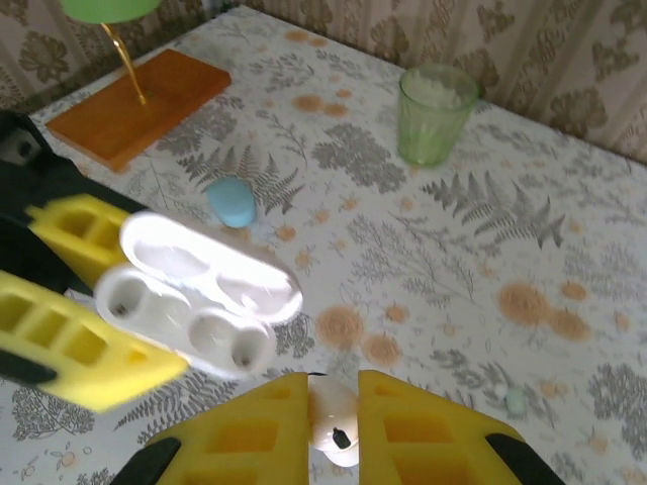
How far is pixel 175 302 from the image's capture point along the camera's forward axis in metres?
0.129

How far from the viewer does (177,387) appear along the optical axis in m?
0.322

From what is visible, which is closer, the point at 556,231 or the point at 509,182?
the point at 556,231

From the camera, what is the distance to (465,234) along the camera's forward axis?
0.414 m

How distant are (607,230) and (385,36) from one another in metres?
0.410

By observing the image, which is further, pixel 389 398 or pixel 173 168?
pixel 173 168

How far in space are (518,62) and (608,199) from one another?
0.681ft

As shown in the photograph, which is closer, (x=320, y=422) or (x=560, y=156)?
(x=320, y=422)

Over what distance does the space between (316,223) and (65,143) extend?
1.121 feet

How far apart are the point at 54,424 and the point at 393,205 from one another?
0.365 metres

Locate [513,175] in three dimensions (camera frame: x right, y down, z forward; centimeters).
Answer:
(22.1, -7.9, 46.5)

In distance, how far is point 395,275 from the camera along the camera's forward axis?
0.385 m

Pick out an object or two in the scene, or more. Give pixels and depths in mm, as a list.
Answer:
- table (607, 202): 441 mm

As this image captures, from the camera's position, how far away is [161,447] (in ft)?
0.200

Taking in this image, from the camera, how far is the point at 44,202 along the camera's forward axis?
130mm

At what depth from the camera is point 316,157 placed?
480mm

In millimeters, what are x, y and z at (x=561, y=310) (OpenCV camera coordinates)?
(219, 64, 364)

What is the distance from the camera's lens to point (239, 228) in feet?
1.364
